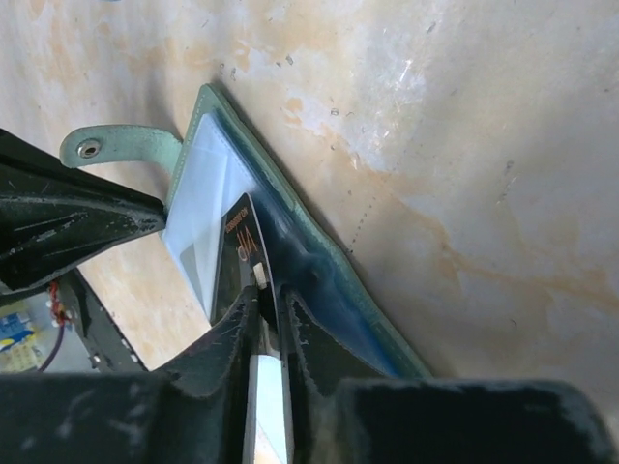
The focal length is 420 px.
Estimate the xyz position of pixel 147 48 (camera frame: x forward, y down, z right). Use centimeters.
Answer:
(17.8, -8.0, -7.1)

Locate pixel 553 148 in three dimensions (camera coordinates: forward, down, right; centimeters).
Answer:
(8.4, -1.6, 4.7)

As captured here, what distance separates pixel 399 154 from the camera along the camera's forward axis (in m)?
0.108

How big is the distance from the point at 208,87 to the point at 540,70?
10.9cm

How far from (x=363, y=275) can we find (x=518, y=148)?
0.189 ft

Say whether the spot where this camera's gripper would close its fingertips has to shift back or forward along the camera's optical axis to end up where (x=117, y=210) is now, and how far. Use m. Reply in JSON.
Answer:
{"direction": "forward", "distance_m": 0.039}

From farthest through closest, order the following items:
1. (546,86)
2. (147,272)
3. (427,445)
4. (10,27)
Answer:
(10,27), (147,272), (546,86), (427,445)

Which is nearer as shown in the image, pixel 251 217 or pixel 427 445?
pixel 427 445

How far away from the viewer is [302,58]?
0.120 m

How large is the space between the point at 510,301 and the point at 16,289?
204mm

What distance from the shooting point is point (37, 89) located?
1.032 ft

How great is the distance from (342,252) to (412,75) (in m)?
0.055

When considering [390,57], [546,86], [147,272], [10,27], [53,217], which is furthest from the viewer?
[10,27]

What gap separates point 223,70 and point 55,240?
0.117 meters

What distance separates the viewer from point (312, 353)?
8.6 centimetres

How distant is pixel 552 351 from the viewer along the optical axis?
0.096 m

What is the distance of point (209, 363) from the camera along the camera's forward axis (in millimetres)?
78

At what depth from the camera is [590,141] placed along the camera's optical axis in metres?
0.079

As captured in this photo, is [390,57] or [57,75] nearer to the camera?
[390,57]

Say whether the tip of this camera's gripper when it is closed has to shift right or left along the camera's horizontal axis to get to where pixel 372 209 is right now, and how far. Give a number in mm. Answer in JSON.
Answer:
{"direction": "right", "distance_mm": 31}

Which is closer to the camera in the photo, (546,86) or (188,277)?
(546,86)

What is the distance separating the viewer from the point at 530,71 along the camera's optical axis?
0.270 ft

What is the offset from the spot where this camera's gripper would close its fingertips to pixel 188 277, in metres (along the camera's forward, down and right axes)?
(0.051, 0.001, -0.045)

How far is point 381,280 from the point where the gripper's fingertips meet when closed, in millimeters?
42

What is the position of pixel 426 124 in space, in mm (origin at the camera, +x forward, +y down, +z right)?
(100, -25, 27)

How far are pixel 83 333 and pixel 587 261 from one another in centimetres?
46.8

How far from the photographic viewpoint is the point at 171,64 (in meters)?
0.169
